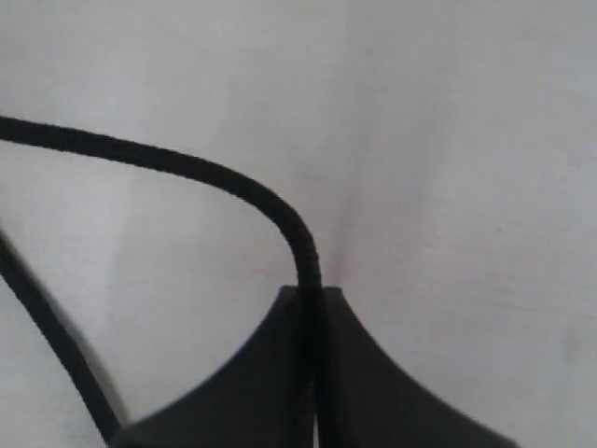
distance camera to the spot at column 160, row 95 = 18.1 cm.
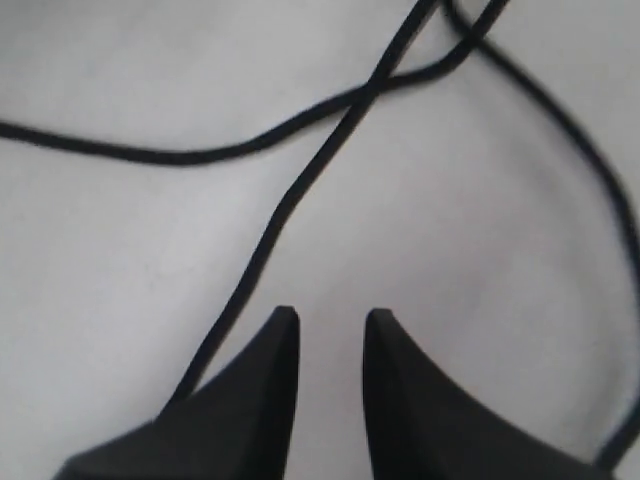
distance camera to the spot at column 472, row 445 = 6.4 cm.
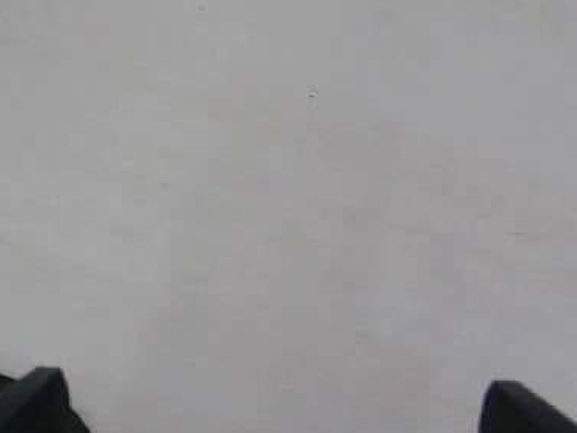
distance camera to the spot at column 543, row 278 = 42.0 cm.
